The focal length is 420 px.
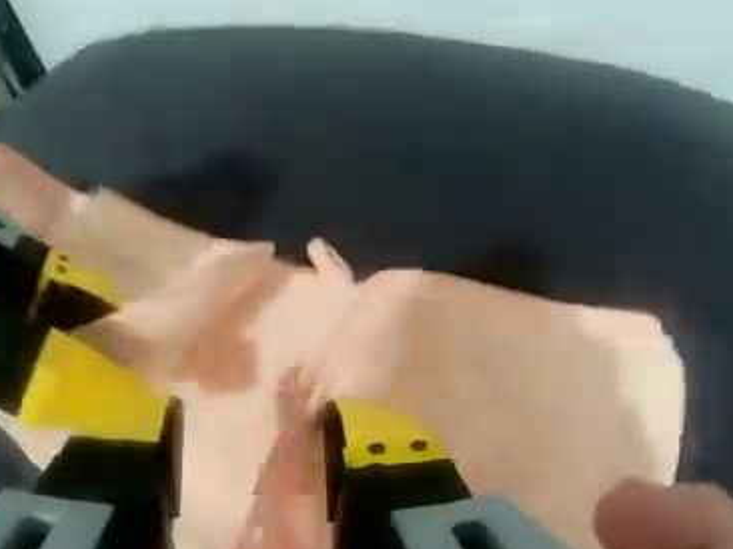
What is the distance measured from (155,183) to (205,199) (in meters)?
0.051

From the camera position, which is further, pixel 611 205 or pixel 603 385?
pixel 611 205

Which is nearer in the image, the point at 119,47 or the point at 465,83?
the point at 465,83

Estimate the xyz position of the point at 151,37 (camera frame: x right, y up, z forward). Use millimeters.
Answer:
(-289, 329, 462)

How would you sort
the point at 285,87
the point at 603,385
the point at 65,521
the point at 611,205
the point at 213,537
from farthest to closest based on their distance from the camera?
the point at 285,87 > the point at 611,205 > the point at 603,385 > the point at 213,537 > the point at 65,521

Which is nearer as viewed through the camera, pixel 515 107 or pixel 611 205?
pixel 611 205

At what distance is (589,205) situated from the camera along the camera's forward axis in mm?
240

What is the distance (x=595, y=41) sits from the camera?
0.333 m

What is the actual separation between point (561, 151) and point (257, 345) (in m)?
0.236

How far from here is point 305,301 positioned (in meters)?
0.207

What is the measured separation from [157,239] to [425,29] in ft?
1.125

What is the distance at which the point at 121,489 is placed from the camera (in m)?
0.064

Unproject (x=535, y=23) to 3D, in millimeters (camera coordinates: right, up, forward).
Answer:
(185, 233, 344)

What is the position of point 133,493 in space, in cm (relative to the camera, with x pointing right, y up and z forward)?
(-4.0, -4.4, 6.4)

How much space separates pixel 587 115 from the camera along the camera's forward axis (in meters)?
0.292

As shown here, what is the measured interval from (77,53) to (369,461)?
28.20 inches

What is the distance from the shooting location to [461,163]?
0.878 ft

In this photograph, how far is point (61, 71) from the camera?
44.4cm

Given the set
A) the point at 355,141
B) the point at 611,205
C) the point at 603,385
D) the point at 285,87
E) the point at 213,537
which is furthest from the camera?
the point at 285,87

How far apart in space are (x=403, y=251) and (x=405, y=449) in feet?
0.484

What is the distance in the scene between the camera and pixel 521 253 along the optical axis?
8.87 inches

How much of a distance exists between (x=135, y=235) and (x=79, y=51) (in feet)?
1.676

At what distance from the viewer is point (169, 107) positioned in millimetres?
340
